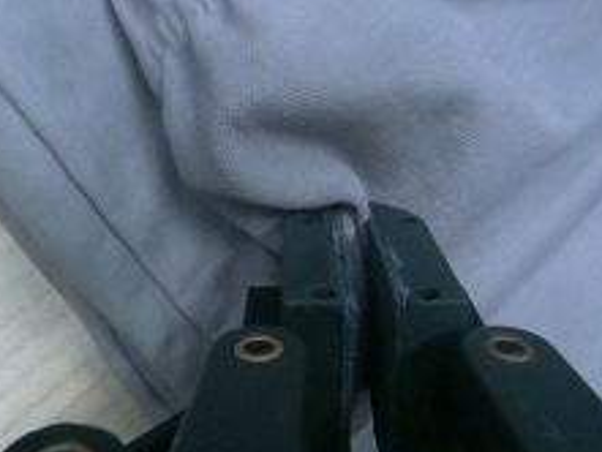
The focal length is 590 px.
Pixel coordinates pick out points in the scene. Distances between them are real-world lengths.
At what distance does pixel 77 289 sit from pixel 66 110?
3.0 cm

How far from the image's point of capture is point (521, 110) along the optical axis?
99 millimetres

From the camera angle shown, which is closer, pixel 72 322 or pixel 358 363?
pixel 358 363

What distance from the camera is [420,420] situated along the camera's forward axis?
0.077 meters

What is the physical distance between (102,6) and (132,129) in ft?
0.090

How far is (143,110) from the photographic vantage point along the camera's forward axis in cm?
10.2

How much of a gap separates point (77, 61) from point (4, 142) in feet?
0.063

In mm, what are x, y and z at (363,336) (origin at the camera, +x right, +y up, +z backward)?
(9, -16, -88)

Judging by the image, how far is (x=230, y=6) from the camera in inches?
3.94

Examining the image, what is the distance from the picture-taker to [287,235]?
90 millimetres

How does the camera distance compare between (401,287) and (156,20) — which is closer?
(401,287)

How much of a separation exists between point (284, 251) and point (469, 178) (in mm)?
35

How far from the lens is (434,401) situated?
0.077 meters

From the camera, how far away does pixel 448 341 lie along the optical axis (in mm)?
75

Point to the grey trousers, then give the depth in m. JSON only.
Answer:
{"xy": [478, 85], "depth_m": 0.097}

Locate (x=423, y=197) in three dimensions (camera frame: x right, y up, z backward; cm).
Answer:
(2.0, 0.5, -9.9)

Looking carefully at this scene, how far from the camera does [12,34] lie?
4.00 inches

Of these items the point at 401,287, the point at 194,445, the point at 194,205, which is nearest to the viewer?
the point at 194,445
